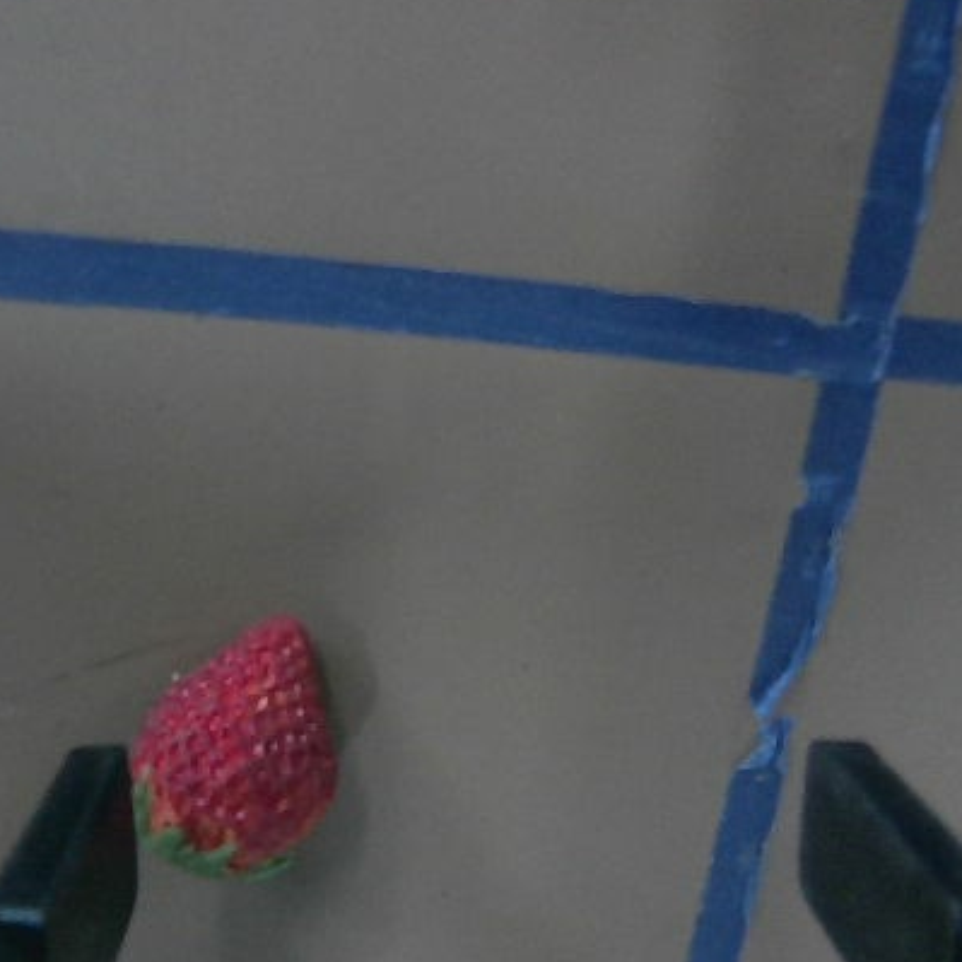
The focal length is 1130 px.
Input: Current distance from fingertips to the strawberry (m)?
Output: 0.035 metres
